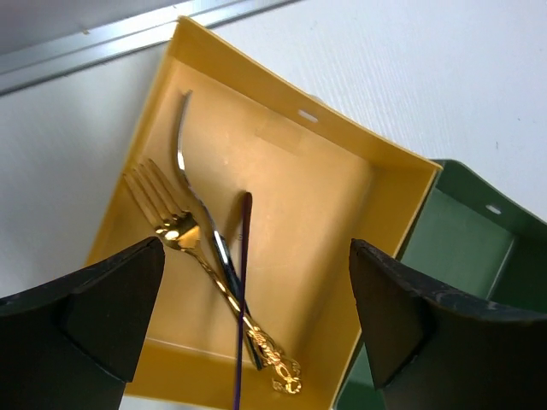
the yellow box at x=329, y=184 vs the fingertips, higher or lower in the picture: Higher
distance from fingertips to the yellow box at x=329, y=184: 13.6 cm
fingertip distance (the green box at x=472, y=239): 27.0 cm
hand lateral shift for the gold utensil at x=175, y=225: Left: 5.9 cm
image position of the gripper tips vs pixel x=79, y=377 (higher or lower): Higher
